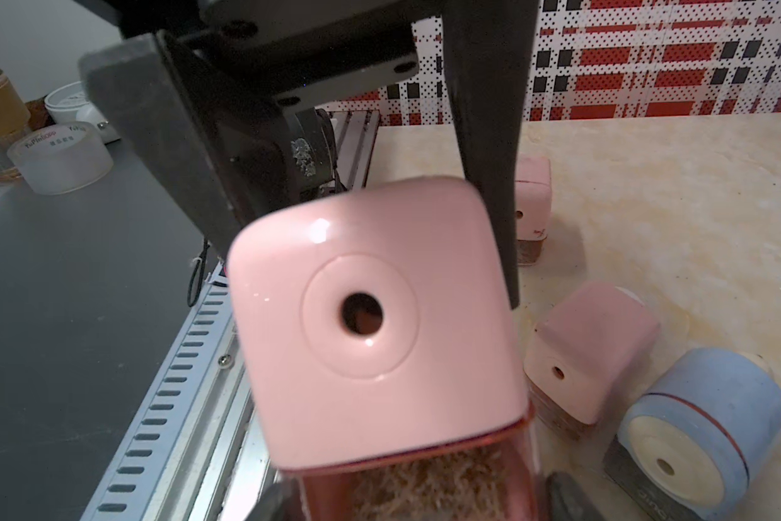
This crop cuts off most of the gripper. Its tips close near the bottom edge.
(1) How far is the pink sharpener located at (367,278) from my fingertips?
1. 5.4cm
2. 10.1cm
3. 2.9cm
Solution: 1.
